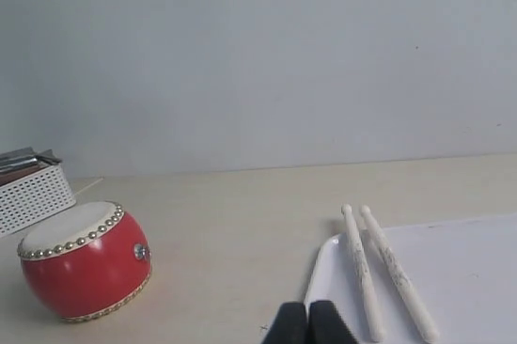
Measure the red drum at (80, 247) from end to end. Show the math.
Real span: about 13.8 cm
Opposite edges: (63, 212), (112, 311)
Span in the image = sqrt((112 - 63)^2 + (311 - 212)^2) = 110 px
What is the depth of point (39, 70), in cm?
94.9
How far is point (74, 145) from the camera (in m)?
1.042
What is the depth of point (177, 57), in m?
0.787
